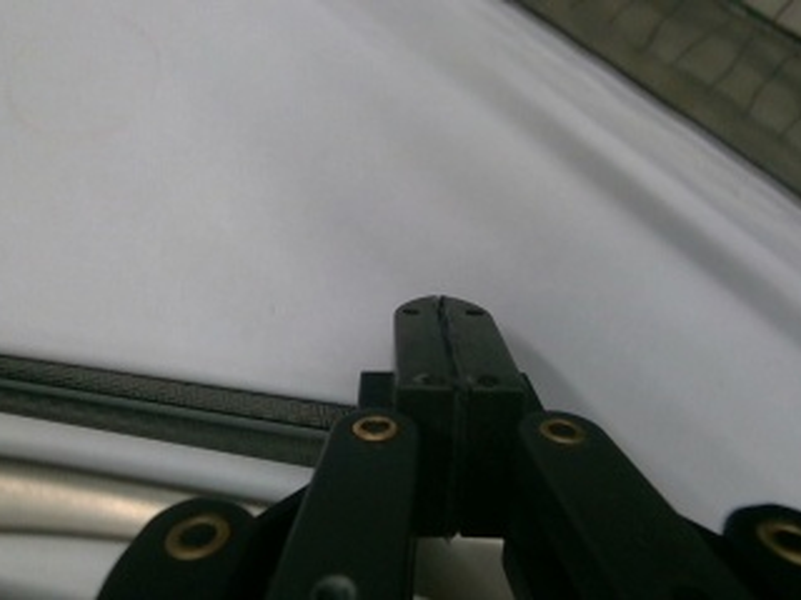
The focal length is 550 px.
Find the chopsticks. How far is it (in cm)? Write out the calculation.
Position in the image: (103, 398)
Endpoints: (93, 427), (101, 368)
Apparent size = sqrt((101 - 93)^2 + (427 - 368)^2) = 60 px
Physical size: about 1.2 cm
Distance from the camera = focal length * physical size / apparent size = 550 * 1.2 / 60 = 11.0 cm
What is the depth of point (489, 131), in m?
0.130
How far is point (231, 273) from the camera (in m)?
0.121
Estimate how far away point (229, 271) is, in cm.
12.1
